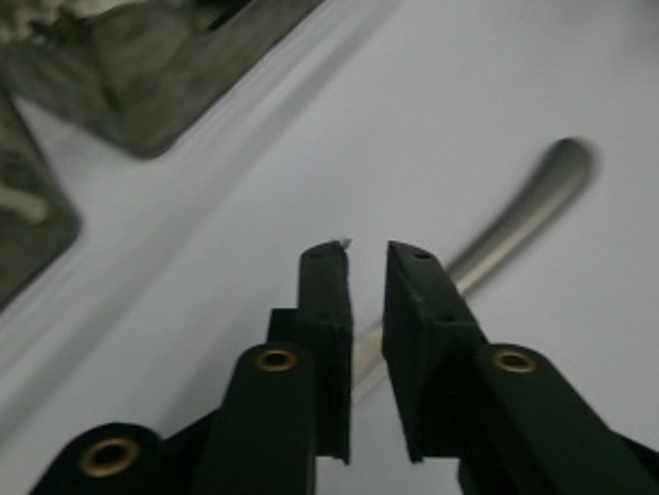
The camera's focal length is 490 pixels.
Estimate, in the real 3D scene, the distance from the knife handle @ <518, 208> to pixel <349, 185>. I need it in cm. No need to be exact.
About 6 cm, straight-line.
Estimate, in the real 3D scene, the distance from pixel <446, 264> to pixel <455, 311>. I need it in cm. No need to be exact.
About 9 cm, straight-line.
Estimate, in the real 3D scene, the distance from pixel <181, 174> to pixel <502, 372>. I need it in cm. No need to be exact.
About 14 cm, straight-line.
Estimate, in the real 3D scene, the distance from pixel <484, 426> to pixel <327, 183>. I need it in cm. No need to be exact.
About 12 cm, straight-line.
